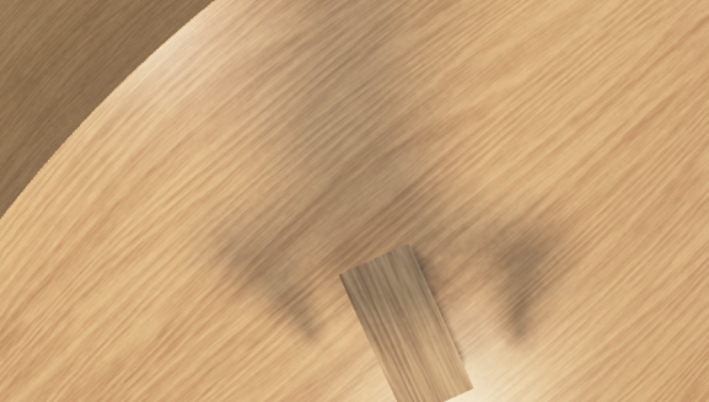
- the block at (406, 331) vs the surface at (64, 379) nearer: the block at (406, 331)
- the surface at (193, 78) vs the surface at (62, 23) nearer: the surface at (193, 78)
- estimated 3D distance, the block at (406, 331) to the surface at (62, 23): 0.595 m
- the surface at (568, 153) to the surface at (64, 379) straight line: 0.268 m
- line length the surface at (207, 15) to the surface at (193, 78): 0.033 m
- the surface at (207, 15) camera range: 0.227 m
- d(the surface at (492, 134), the surface at (224, 268)): 0.130 m
